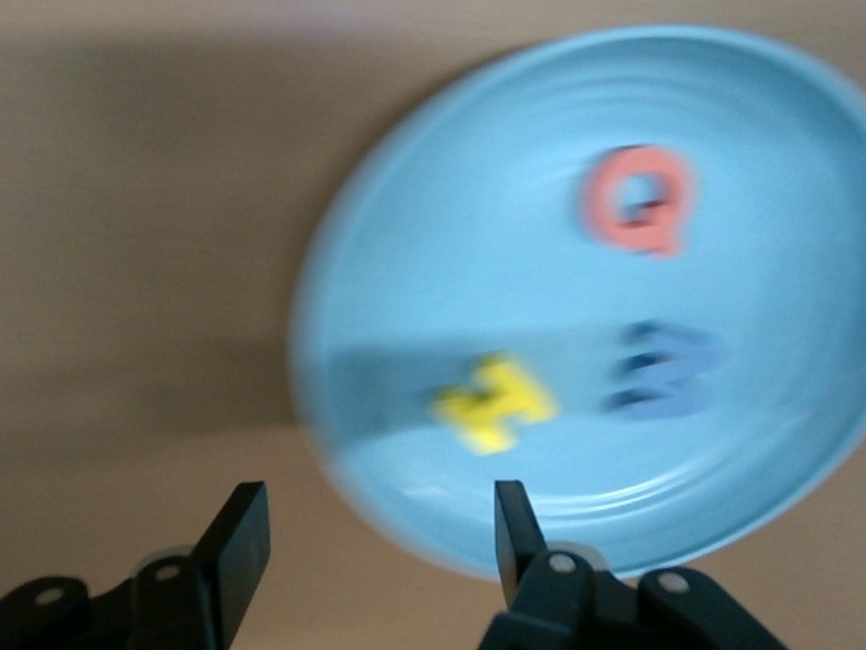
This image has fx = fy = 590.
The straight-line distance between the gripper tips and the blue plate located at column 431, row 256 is 3.0 in.
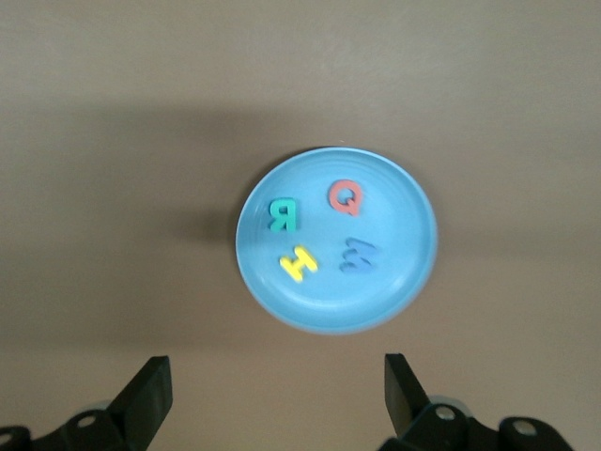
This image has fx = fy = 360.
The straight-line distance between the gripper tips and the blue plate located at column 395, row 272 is 9.9 in.
